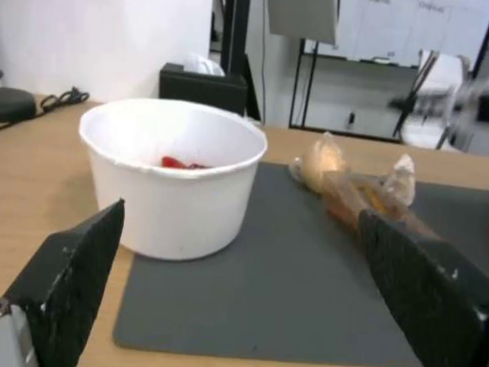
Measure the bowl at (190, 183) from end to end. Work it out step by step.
Physical size ≈ 18.3 cm
Opposite edges: (90, 162), (249, 196)
Size in the image = sqrt((249 - 90)^2 + (196 - 162)^2) = 163 px
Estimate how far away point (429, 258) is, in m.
0.087
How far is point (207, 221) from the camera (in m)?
0.339
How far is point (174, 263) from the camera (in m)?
0.355
